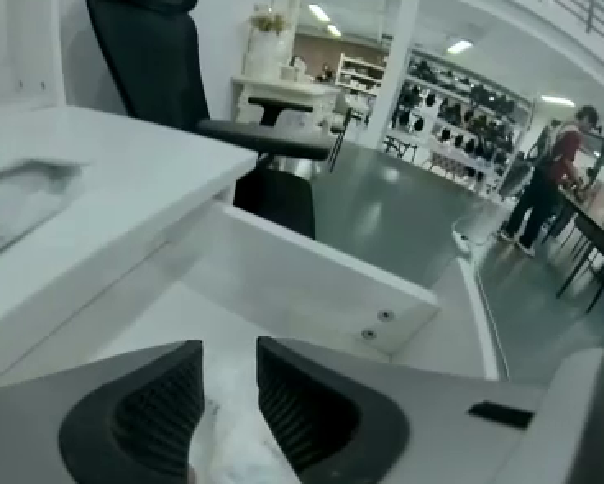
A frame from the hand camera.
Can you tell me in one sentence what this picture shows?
A gripper with two dark jaws is held over an open white drawer beside a desk, with an office chair, shelves and a standing person in the large room behind.
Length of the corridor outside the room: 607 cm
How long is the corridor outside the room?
607 cm
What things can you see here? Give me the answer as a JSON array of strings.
["gripper jaws", "open white drawer", "white desk", "black office chair", "person", "shelves", "vase with flowers", "table", "ceiling lights"]
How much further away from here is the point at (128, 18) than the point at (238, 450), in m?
0.209 m
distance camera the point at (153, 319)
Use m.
0.193 m
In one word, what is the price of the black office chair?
Unknown
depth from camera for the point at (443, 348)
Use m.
0.178 m
